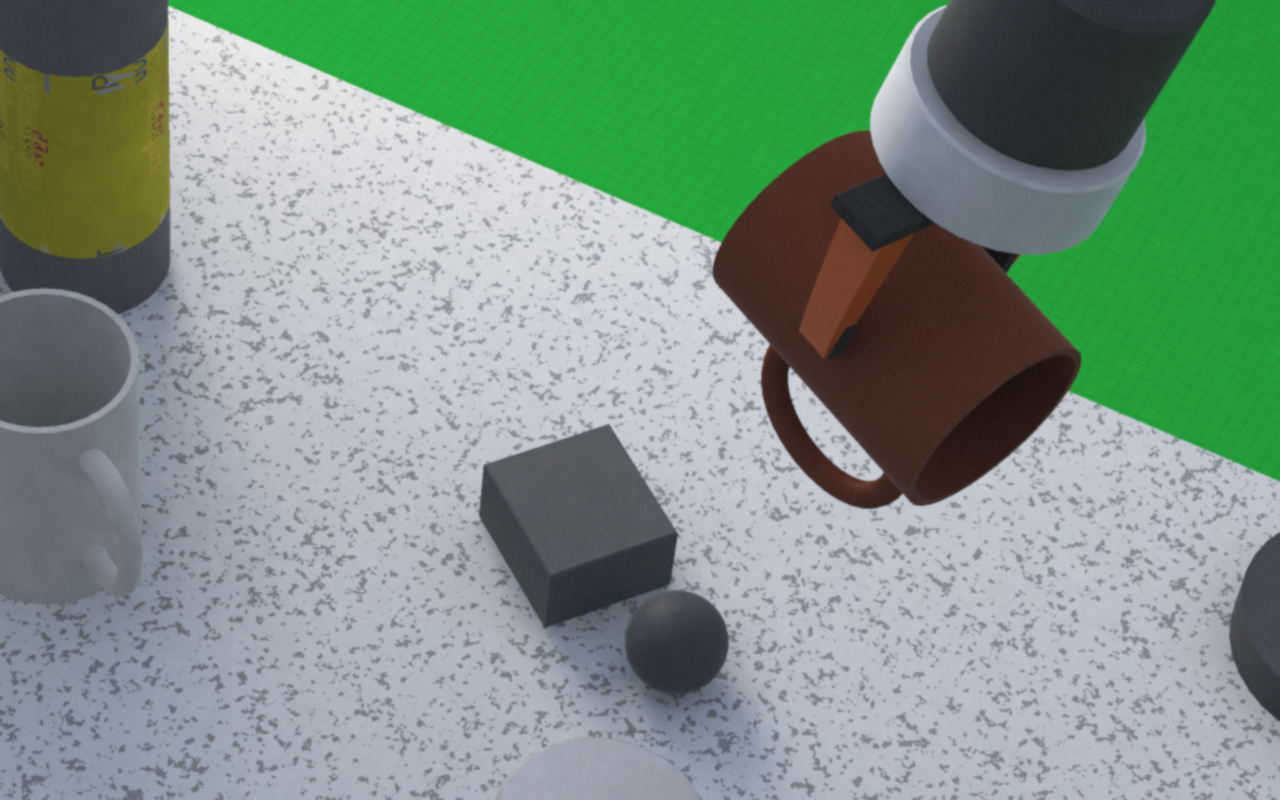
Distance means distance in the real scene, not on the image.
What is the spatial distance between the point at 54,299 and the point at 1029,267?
118.7 cm

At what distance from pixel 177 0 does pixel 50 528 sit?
4.013ft

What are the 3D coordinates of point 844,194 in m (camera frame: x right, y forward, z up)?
(0.065, 1.189, 0.066)

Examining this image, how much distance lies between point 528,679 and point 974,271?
1.185ft

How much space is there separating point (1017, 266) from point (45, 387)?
115.2 cm

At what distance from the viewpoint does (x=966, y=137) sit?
117.6cm

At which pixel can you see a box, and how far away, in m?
(577, 525), 1.544 m

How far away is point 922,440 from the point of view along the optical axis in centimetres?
123.6

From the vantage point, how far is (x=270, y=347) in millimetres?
1641

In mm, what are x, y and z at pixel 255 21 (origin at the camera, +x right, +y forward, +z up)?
(-275, 2666, 271)

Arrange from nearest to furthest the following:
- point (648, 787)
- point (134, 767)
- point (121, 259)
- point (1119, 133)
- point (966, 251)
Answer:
point (1119, 133) → point (966, 251) → point (648, 787) → point (134, 767) → point (121, 259)

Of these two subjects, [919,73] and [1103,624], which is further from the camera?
[1103,624]

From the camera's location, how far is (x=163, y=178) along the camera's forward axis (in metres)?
1.61

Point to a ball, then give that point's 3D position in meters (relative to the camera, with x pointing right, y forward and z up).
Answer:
(676, 642), at (0.015, 1.507, -0.098)

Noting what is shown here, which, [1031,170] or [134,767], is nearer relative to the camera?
[1031,170]

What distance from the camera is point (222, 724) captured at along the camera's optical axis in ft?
4.95

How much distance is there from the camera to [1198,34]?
2746 millimetres

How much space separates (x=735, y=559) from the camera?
158.7 cm

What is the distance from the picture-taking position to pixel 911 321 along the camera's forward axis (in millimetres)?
1240
